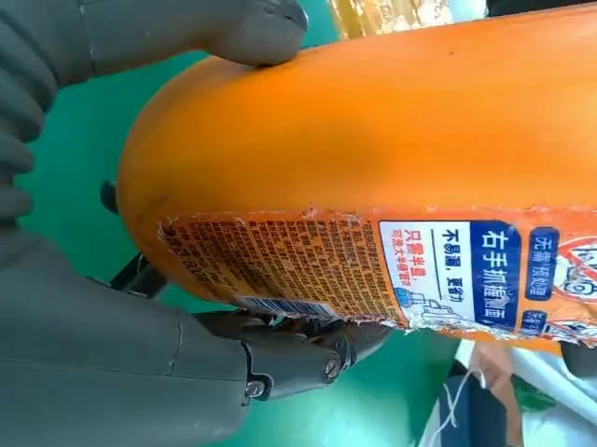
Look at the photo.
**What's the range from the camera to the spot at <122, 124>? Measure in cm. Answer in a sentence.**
It's about 26.4 cm away.

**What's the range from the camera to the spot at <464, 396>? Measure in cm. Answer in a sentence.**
It's about 74.9 cm away.

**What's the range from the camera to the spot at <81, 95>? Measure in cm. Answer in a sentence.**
It's about 24.4 cm away.

